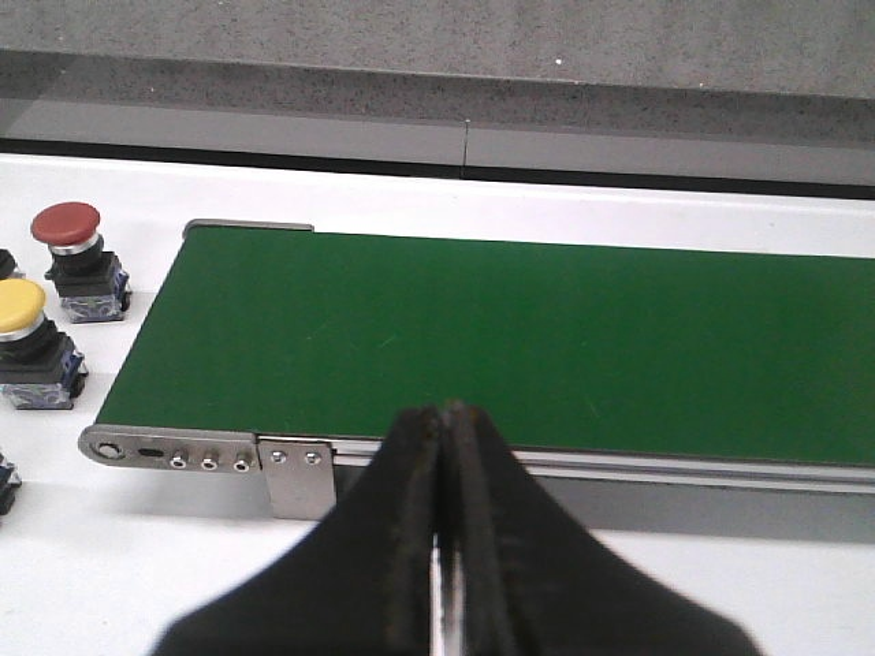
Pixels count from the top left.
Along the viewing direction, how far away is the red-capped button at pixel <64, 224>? The depth is 39.8 centimeters.
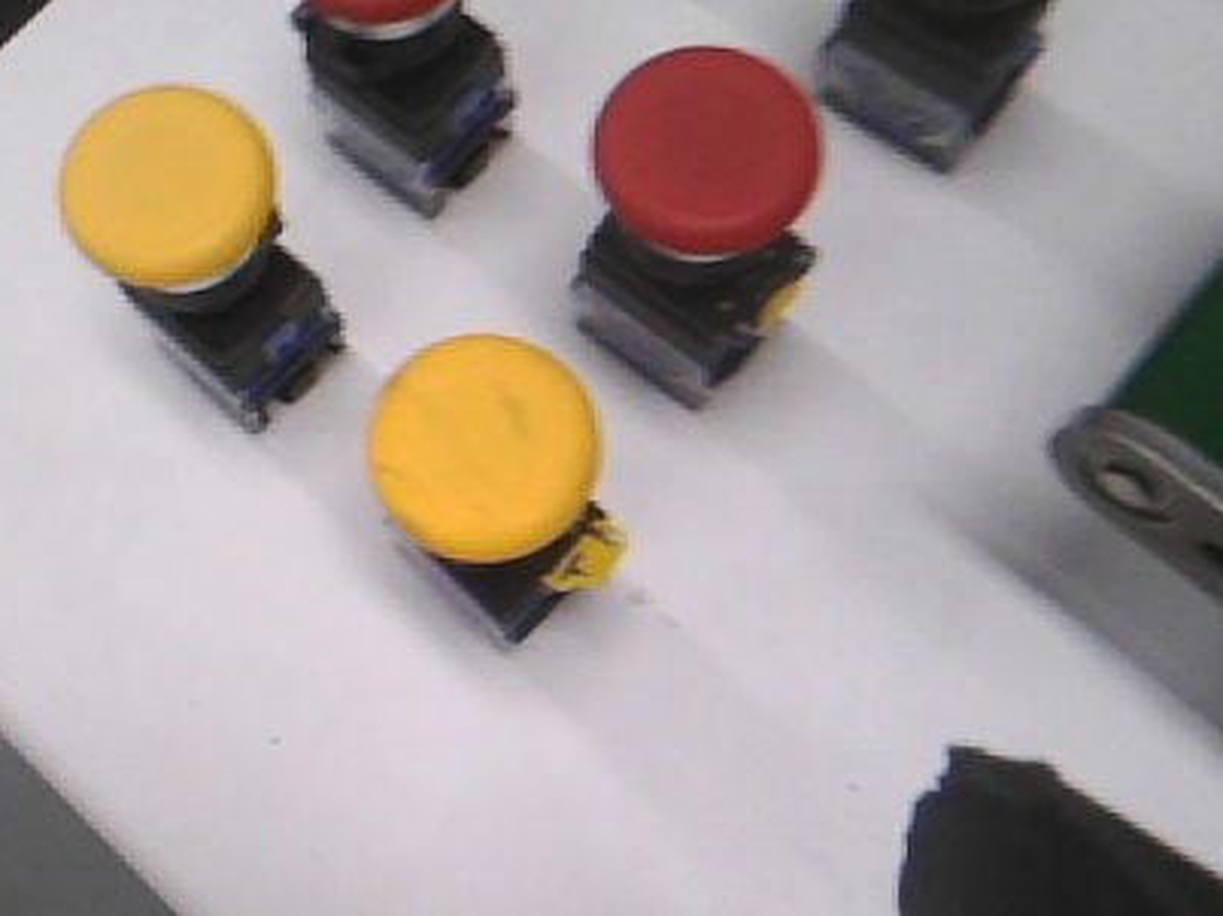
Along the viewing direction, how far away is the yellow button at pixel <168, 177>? The depth is 26.4 centimeters.
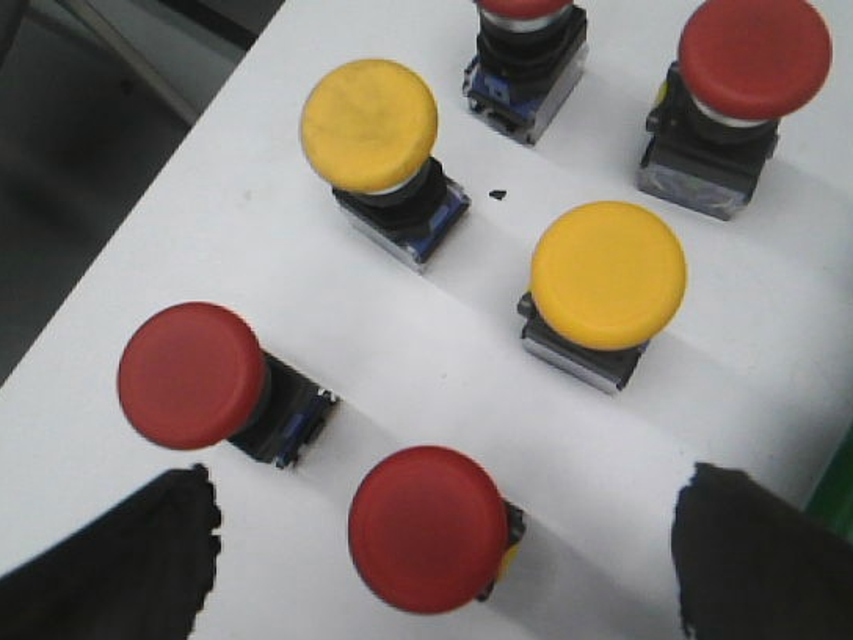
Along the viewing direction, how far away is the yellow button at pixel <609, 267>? The depth is 21.1 centimeters.
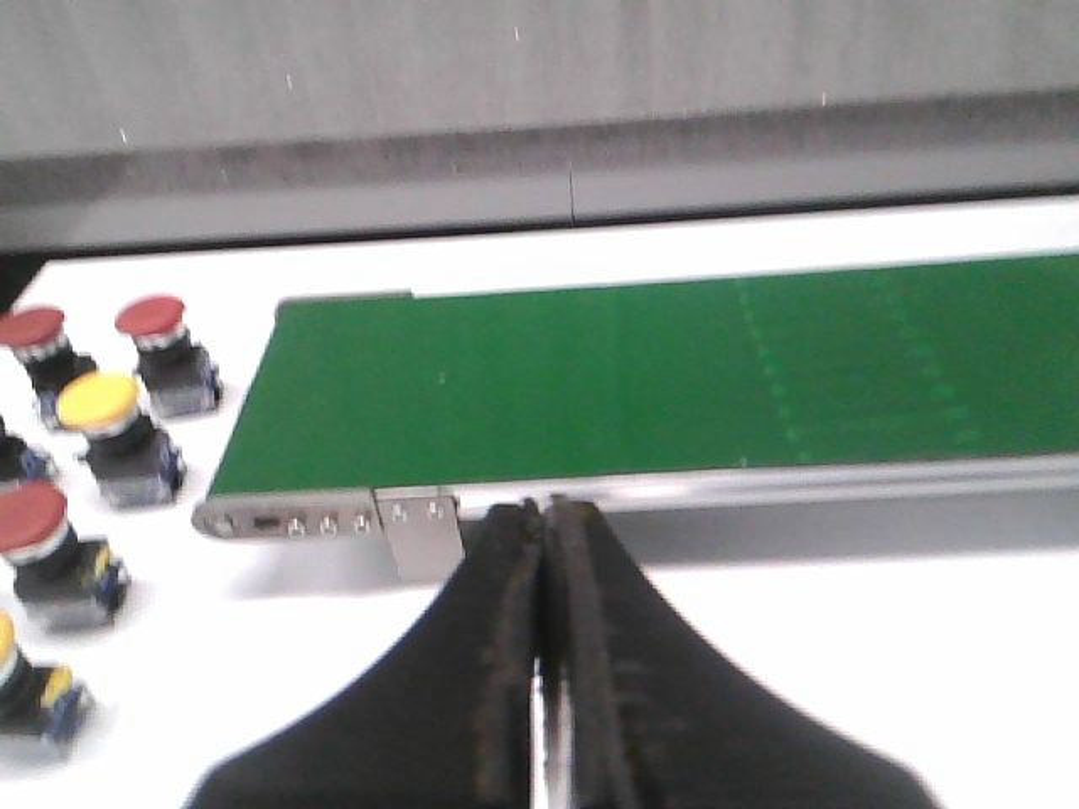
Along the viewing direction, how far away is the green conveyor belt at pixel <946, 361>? The depth is 38.9 centimeters.
